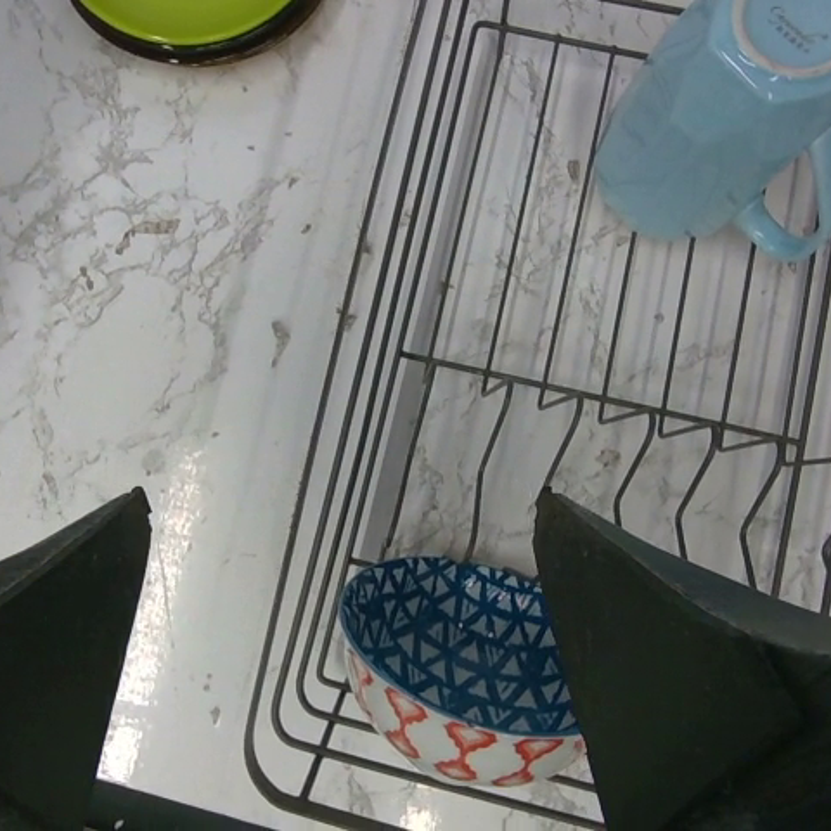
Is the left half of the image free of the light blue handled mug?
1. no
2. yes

2

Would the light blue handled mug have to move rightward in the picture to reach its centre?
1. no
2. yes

1

